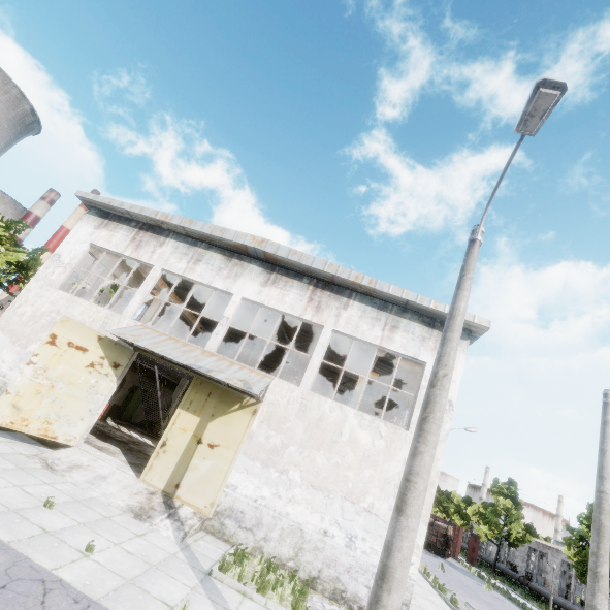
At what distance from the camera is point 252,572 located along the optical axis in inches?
351

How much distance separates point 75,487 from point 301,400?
23.8ft

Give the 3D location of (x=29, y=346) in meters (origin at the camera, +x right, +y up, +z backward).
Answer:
(-11.39, -1.73, -13.46)

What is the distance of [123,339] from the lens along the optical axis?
38.8 feet

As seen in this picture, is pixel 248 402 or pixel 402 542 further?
pixel 248 402

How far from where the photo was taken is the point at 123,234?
51.7 feet

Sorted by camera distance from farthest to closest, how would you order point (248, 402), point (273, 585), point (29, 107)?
point (29, 107), point (248, 402), point (273, 585)

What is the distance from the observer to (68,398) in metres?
11.5

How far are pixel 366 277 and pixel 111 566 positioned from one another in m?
11.3

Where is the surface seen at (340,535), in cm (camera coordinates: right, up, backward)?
(110, -720, -1013)

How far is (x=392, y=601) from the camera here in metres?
4.43

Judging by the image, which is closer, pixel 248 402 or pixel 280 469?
pixel 280 469

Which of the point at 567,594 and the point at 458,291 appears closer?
the point at 458,291

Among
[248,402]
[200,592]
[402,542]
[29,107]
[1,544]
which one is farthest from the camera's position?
[29,107]

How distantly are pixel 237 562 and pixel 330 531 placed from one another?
3.07m

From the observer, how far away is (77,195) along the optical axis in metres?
16.2

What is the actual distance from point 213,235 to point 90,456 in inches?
382

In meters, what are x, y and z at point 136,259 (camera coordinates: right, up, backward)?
(-7.73, 2.07, -15.16)

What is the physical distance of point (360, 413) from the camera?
1169 cm

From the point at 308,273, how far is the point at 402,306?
4.15 metres

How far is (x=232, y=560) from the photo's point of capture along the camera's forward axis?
358 inches

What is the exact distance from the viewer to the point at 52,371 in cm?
1114

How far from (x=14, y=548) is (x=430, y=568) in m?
25.9
